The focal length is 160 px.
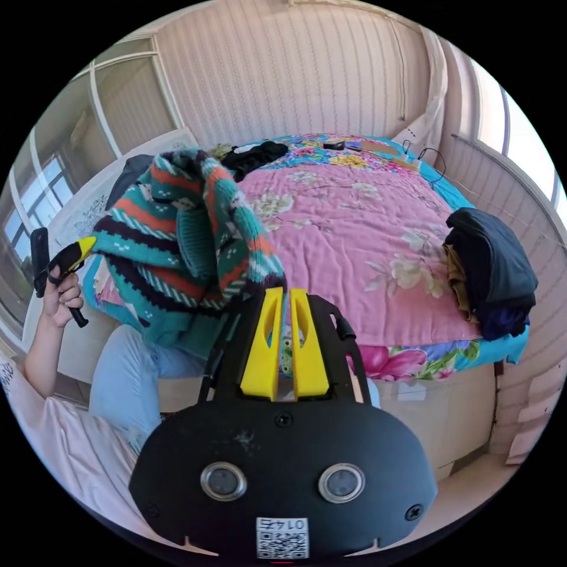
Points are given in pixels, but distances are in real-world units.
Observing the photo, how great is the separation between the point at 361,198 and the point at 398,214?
0.471 feet

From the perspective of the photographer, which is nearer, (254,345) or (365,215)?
(254,345)

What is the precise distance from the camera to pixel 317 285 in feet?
1.119

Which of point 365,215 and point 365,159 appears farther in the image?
point 365,159

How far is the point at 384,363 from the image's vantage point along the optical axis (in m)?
0.268

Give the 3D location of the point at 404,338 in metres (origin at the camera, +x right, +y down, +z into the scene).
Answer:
(0.234, 0.095, 0.263)

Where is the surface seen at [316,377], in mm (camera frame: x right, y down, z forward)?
(13, 37, 63)

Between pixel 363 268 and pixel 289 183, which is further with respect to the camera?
pixel 289 183

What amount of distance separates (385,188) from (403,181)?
0.170 m

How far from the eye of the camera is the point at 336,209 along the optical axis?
47.0 centimetres

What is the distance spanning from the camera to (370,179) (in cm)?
56.4

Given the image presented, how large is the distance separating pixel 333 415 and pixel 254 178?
900 mm

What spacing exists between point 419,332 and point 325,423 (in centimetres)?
33.5

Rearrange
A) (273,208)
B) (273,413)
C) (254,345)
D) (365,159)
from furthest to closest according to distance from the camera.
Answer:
(365,159) > (273,208) > (254,345) > (273,413)

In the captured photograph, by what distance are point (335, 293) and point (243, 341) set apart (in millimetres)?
277

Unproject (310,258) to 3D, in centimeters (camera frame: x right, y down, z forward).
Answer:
(6.1, -7.1, 37.8)

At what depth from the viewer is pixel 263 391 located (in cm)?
5.8

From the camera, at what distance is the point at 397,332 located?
0.887 ft

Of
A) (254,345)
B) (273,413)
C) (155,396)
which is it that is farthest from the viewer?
(155,396)

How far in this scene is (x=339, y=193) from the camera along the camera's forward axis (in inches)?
20.38

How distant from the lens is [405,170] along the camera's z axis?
0.619m

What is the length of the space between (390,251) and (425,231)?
0.580 feet

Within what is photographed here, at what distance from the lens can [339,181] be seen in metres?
0.562
